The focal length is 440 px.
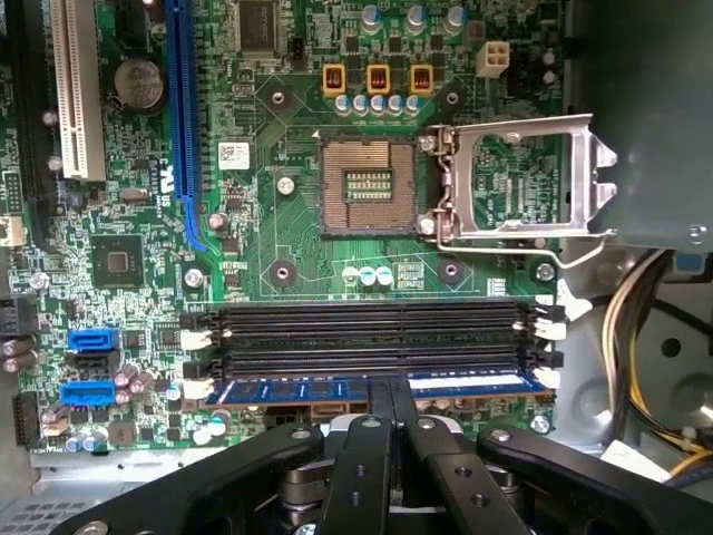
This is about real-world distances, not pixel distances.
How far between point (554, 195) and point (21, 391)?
25.4 cm

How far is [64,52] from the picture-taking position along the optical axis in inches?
6.69

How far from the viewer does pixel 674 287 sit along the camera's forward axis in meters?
0.214

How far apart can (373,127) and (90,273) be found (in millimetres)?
140

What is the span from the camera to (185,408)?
0.653 ft

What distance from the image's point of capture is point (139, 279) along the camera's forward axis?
19.3cm

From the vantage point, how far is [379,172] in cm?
19.2

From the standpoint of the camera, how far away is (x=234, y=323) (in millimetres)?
191

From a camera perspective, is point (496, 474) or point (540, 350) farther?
point (540, 350)

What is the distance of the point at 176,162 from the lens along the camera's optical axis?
7.19 inches

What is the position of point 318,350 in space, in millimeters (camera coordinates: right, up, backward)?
(-17, -34, -195)

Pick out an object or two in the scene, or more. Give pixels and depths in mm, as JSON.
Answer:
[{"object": "white latches", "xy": [197, 388], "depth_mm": 181}, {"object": "CPU socket", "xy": [368, 184], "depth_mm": 192}, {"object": "ram", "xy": [324, 390], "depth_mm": 181}]

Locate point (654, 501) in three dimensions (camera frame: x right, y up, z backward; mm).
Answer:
(55, -42, -80)

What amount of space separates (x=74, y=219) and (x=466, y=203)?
0.557 ft

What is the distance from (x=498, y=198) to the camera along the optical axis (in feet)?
0.644

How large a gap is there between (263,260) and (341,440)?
0.101 metres

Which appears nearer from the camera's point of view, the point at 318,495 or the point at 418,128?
the point at 318,495
